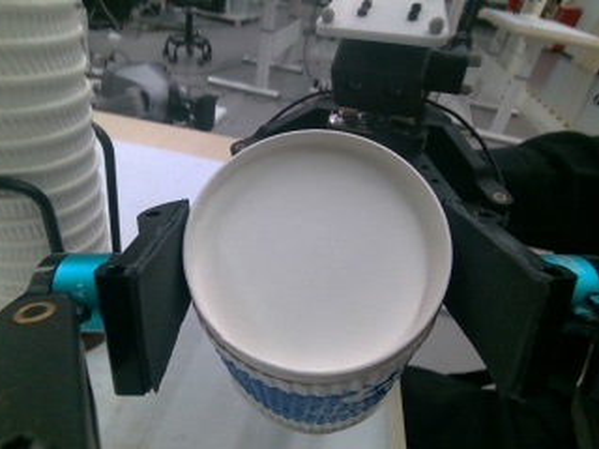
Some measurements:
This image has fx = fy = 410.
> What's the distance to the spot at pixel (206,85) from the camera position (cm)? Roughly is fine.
264 cm
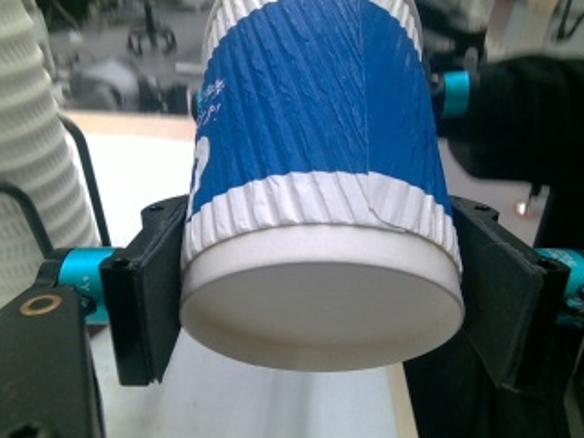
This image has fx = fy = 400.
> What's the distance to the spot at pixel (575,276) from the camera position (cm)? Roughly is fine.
8 cm
